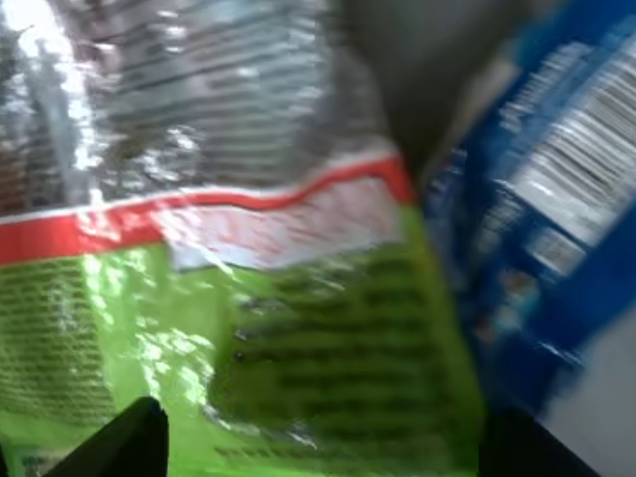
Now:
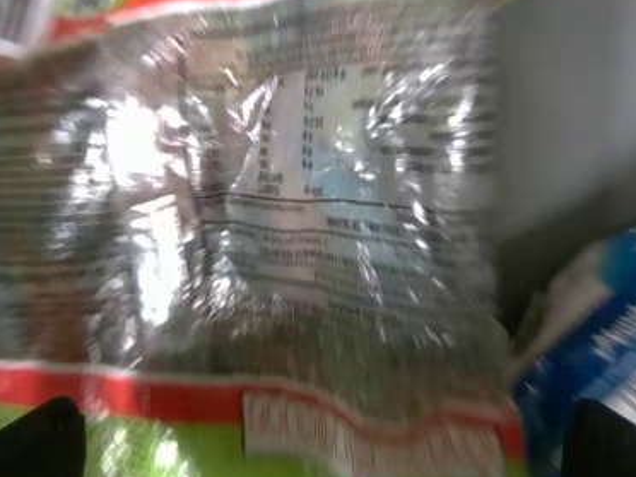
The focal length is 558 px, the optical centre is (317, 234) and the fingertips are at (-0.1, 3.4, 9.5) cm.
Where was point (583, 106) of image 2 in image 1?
out of view
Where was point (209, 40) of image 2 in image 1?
out of view
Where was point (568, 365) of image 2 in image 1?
[479, 146]
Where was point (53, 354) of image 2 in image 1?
out of view
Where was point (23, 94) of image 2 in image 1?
out of view
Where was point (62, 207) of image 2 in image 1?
out of view
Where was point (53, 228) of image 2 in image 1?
out of view
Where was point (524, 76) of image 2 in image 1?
out of view
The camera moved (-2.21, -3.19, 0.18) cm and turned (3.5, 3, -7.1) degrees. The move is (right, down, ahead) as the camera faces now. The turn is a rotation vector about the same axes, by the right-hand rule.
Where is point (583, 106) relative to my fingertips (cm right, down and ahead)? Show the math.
In image 1: out of view, so can't triangulate
Estimated depth ≈ 12.9 cm
Right of the camera = (x − centre x) × depth / focal length = (583 − 317) × 12.9 / 558 = 6.1 cm
Down from the camera = (y − centre y) × depth / focal length = (106 − 234) × 12.9 / 558 = -3.0 cm
Offset = (right, down, depth) − fingertips = (6.1, -3.0, 12.9) − (-0.1, 3.4, 9.5) = (6.2, -6.4, 3.4) cm
If I closed now, would that point be between the fingertips? no
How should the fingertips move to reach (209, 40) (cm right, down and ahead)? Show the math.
In image 1: out of view, so can't triangulate
Estimated depth ≈ 10.8 cm
Right of the camera = (x − centre x) × depth / focal length = (209 − 317) × 10.8 / 558 = -2.1 cm
Down from the camera = (y − centre y) × depth / focal length = (40 − 234) × 10.8 / 558 = -3.8 cm
Offset = (right, down, depth) − fingertips = (-2.1, -3.8, 10.8) − (-0.1, 3.4, 9.5) = (-2.0, -7.2, 1.3) cm
If I closed now, would that point be between the fingertips? no
